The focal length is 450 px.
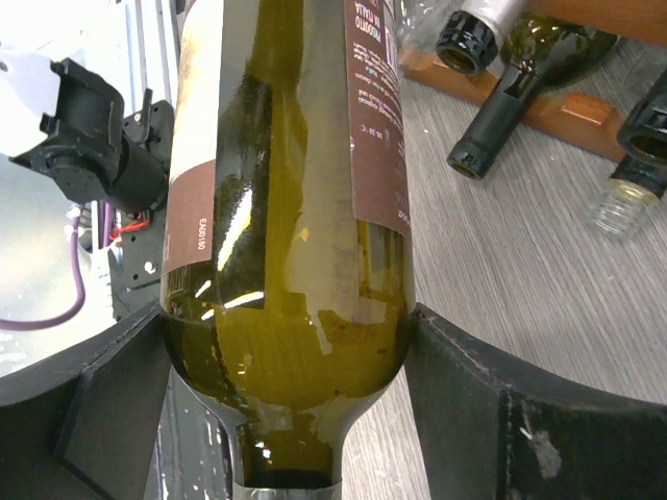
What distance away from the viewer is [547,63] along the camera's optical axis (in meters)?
0.30

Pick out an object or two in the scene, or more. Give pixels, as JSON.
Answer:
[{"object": "glass", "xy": [287, 208]}]

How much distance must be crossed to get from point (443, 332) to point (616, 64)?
32.4 cm

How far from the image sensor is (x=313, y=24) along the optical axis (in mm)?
119

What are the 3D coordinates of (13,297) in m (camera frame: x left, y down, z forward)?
(0.359, 0.053, 0.472)

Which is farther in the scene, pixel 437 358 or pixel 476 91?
pixel 476 91

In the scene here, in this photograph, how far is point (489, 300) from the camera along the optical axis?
1.056 feet

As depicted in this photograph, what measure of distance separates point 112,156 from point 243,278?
28.5cm

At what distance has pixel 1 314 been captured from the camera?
47.1 centimetres

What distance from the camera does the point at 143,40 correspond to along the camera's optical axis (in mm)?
522

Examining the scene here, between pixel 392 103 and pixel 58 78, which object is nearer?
pixel 392 103

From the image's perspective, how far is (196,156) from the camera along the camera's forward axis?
114 millimetres

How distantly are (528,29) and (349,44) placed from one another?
22.0 centimetres

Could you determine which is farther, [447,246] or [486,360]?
[447,246]

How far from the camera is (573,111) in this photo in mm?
299

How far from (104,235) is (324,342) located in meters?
0.42

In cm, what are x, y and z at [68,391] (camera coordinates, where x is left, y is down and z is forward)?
(4.6, 2.5, 7.4)

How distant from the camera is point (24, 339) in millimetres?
448
